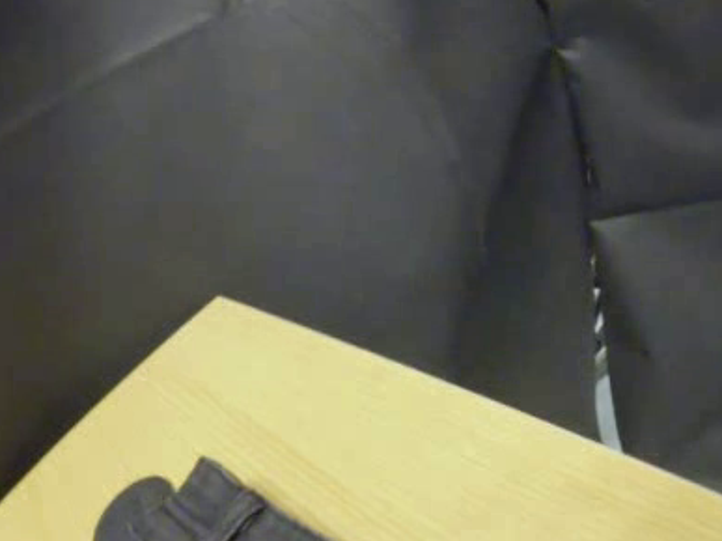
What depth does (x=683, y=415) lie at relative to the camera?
2.292ft

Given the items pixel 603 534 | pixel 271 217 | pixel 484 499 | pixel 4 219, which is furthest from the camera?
pixel 271 217

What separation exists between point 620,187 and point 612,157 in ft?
0.126

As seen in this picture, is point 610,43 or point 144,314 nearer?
point 144,314

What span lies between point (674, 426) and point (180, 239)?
0.692 meters

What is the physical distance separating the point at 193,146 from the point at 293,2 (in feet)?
0.421

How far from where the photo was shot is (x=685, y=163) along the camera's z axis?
0.540 metres

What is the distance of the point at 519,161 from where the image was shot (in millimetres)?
482

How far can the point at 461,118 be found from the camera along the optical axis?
435 mm

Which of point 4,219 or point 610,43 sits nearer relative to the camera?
point 4,219

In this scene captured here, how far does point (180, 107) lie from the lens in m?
0.322

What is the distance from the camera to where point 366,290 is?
0.403m

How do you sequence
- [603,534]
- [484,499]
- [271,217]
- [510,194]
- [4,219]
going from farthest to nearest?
[510,194]
[271,217]
[4,219]
[484,499]
[603,534]

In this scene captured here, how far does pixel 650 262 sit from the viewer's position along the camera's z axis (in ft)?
2.016

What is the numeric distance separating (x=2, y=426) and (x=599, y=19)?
58.3cm

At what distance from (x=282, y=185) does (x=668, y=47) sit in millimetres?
393

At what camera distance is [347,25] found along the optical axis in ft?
1.229

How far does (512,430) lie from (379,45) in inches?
13.16

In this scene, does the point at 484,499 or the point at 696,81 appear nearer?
the point at 484,499

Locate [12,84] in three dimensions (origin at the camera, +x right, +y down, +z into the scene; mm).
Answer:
(-174, -124, 262)

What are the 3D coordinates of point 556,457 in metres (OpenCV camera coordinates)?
(0.046, 0.048, 0.128)

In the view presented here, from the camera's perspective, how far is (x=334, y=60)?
373 mm

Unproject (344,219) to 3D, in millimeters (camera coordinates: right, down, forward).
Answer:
(-11, -39, 390)
